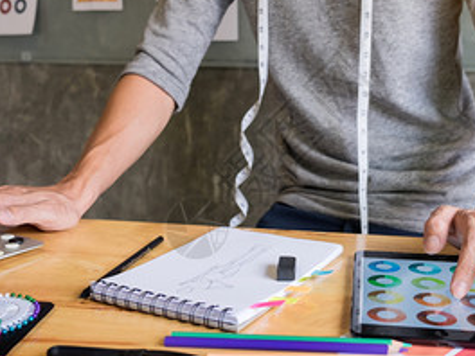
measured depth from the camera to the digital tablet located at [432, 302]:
67.8 centimeters
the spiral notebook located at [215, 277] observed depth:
73.5 centimeters
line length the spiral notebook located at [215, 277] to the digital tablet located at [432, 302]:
18.0 centimeters
